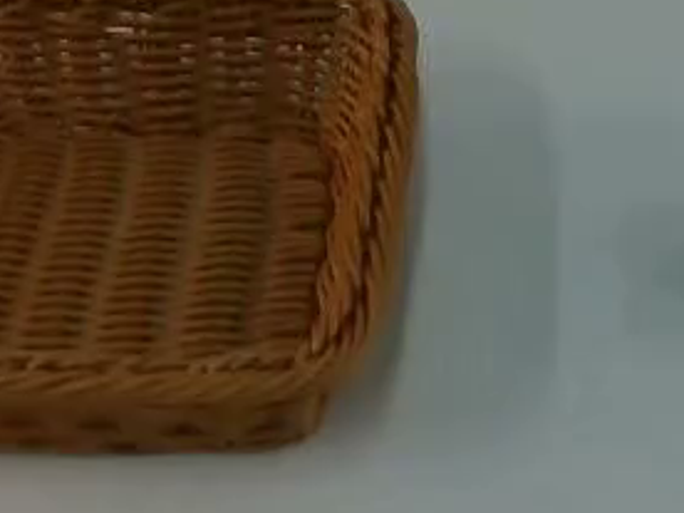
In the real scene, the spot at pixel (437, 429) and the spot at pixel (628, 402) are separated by 0.061m, point to point.
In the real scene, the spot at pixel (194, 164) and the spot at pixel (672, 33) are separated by 0.195m, point to point.
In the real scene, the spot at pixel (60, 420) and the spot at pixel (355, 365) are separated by 0.096m, point to point.
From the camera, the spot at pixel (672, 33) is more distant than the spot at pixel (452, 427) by 0.118m.
